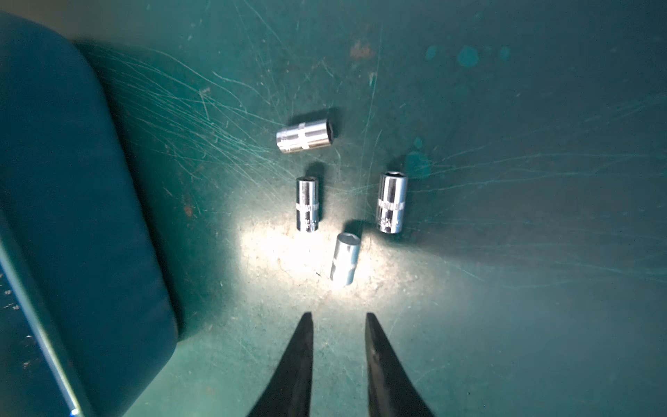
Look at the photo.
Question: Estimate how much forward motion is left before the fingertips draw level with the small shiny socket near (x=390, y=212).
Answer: Ignoring sideways offset, the small shiny socket near (x=390, y=212) is ahead of the fingertips along the tool axis by 0.033 metres.

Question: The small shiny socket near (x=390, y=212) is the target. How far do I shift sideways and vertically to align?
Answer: For the TCP to aim directly at the small shiny socket near (x=390, y=212), the required in-plane correction is 0.026 metres right and 0.035 metres up.

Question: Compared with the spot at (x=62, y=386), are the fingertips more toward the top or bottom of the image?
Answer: The fingertips are nearer the top of the image than the spot at (x=62, y=386).

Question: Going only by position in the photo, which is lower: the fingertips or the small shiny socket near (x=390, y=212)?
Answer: The fingertips are lower in the photo.

